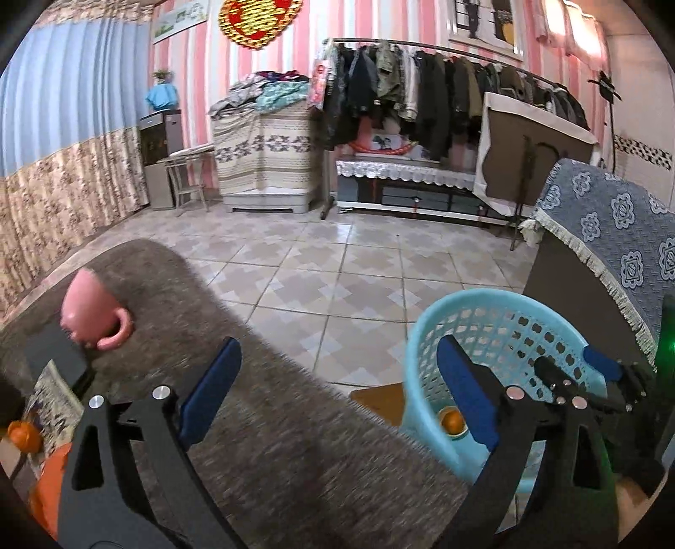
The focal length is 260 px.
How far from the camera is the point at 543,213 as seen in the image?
1.809 ft

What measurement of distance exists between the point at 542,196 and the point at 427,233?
1.094m

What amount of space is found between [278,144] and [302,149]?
17.7cm

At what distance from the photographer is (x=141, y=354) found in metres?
0.185

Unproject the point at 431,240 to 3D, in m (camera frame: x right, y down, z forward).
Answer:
(0.596, -0.182, 1.578)

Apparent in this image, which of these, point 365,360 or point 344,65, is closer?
point 365,360

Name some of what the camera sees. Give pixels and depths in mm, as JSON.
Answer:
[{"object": "counter", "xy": [262, 422], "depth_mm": 153}]

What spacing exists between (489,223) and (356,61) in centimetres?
152.0

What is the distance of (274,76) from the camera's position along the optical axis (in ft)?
5.180

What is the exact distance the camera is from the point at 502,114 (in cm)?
113.9

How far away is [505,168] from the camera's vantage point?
51.56 inches

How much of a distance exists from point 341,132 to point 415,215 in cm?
80.3

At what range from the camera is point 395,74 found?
1.257 m

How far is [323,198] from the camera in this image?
2.054 meters

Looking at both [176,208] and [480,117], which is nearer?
[480,117]

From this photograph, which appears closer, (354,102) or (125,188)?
(354,102)

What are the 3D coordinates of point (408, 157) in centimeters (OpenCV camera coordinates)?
(56.4, -88.5, 189.8)

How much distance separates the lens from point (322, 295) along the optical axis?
1095 mm
